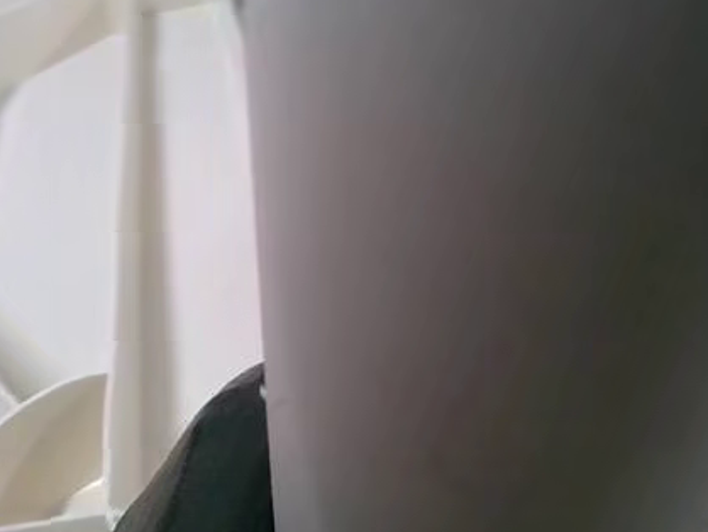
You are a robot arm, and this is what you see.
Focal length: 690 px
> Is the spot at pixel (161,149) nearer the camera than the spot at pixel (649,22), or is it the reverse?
The spot at pixel (649,22).
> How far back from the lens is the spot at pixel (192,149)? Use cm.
27.5 cm.
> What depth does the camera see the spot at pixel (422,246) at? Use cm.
4.9 cm.
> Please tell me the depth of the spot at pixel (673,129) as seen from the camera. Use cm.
4.3 cm.
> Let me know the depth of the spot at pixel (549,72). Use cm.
4.3 cm.
